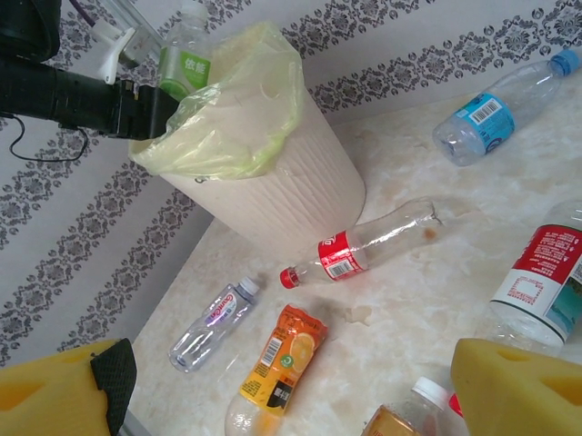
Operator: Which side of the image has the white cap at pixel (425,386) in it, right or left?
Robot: right
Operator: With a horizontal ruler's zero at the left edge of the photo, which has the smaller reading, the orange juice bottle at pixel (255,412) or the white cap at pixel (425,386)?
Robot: the orange juice bottle
